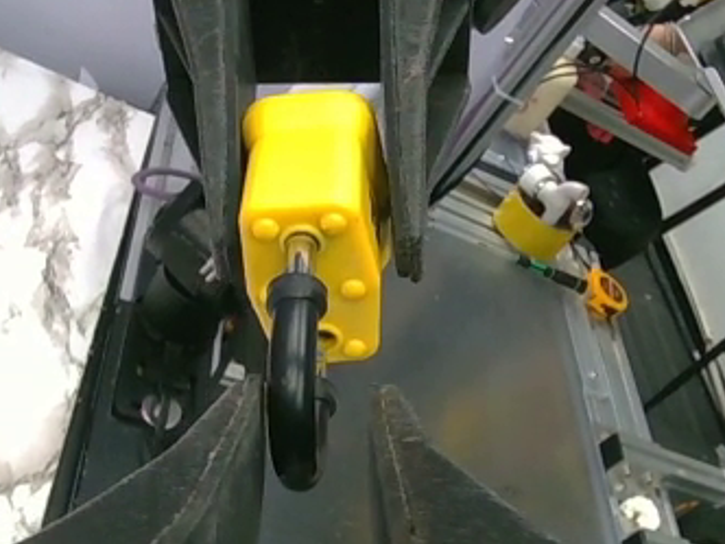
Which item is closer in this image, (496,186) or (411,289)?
(411,289)

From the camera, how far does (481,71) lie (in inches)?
34.37

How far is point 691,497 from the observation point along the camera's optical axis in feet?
3.002

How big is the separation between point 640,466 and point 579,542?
133 mm

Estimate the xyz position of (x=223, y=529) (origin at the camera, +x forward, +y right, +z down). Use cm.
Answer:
(10.7, -1.7, 3.3)

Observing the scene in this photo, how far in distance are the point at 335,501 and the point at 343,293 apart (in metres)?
0.527

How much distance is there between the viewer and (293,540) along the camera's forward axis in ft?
2.035

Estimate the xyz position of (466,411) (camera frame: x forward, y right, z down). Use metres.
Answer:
(0.813, 0.099, 0.133)

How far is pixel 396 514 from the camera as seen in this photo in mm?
95

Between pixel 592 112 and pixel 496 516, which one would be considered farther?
pixel 592 112

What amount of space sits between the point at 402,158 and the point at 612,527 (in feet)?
2.429

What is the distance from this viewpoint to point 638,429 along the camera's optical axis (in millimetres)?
935

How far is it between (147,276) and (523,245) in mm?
496

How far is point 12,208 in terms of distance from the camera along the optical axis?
2.242 feet

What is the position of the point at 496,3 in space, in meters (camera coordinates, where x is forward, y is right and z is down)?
(0.543, 0.084, -0.169)

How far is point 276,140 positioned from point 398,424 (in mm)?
70

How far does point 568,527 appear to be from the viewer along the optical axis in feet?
2.589

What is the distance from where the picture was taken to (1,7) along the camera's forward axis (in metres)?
0.813

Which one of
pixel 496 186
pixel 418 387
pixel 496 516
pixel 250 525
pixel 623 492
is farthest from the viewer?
pixel 496 186

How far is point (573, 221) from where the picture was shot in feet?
3.370

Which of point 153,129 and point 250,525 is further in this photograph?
point 153,129

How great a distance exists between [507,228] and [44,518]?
2.170 ft

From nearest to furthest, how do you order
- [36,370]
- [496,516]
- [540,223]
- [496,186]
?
1. [496,516]
2. [36,370]
3. [540,223]
4. [496,186]
